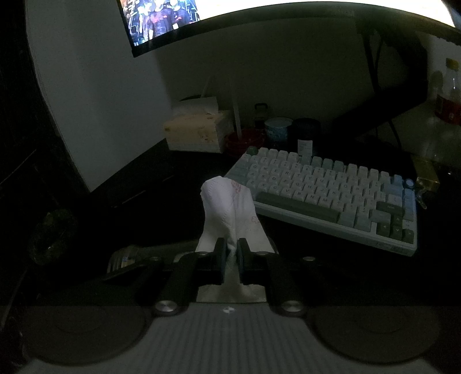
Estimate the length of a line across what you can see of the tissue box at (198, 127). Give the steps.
Actual span ~ 9.0 cm
Edges: (197, 113), (201, 151)
Apparent span = sqrt((201 - 197)**2 + (151 - 113)**2) = 38 px
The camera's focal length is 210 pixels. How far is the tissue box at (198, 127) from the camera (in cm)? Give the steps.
Depth = focal length * actual span / apparent span = 210 * 9.0 / 38 = 49.7 cm
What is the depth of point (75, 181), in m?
0.996
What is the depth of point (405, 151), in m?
0.346
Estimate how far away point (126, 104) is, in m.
0.792
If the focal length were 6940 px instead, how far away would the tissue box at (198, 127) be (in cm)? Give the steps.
Depth = focal length * actual span / apparent span = 6940 * 9.0 / 38 = 1643.7 cm
